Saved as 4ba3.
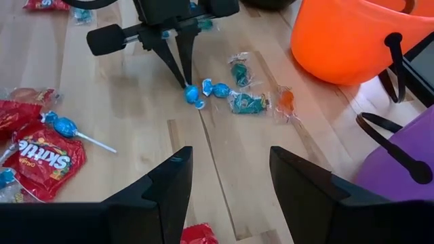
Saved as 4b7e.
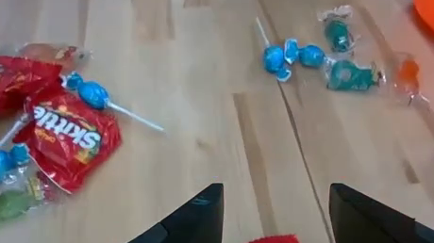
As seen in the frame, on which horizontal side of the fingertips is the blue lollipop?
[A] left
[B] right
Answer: [A]
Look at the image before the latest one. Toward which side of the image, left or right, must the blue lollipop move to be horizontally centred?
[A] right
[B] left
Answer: [A]
